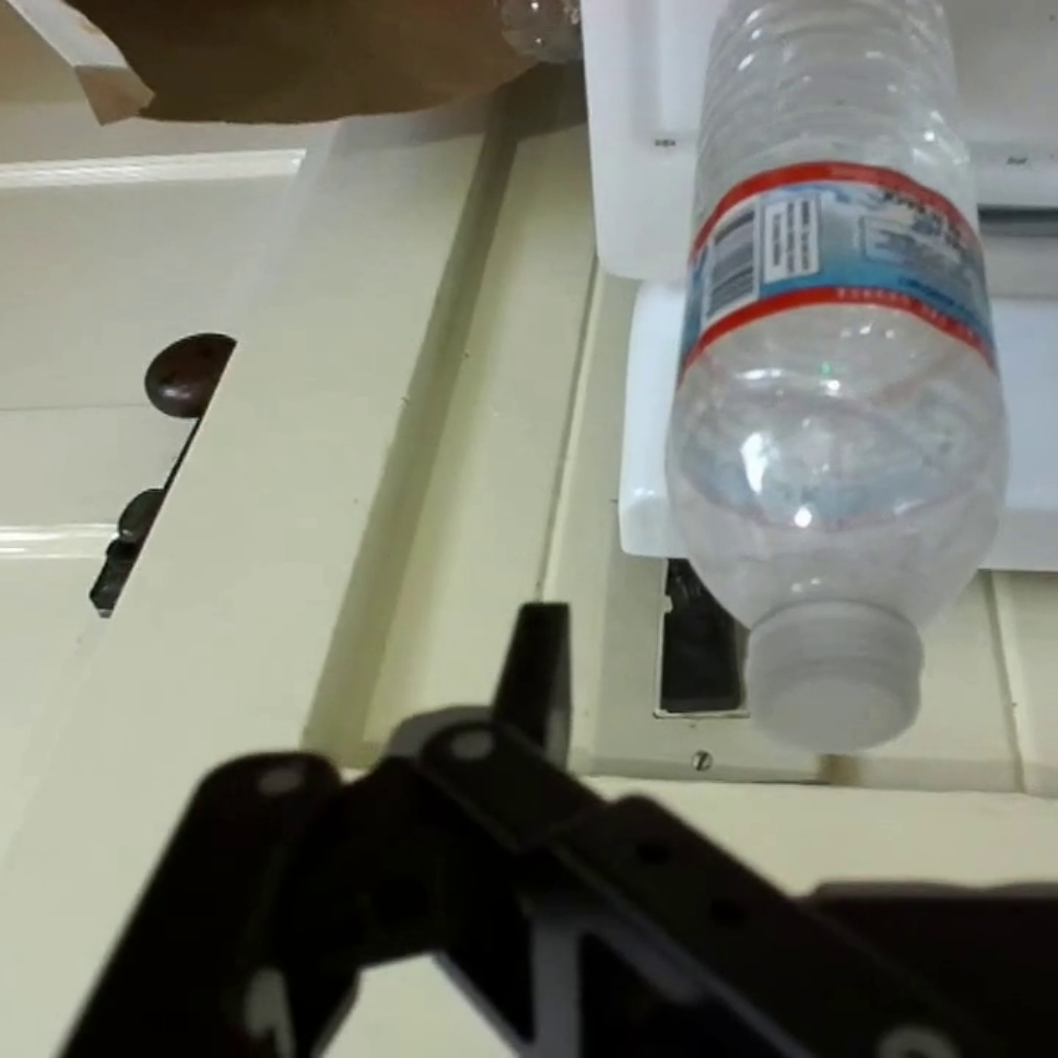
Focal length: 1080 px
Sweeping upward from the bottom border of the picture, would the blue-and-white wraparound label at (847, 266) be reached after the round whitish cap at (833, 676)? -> yes
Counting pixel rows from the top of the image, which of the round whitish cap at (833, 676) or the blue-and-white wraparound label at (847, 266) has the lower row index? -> the blue-and-white wraparound label
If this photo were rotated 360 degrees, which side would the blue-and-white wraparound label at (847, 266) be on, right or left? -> right
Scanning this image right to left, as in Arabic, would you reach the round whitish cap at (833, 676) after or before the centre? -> before
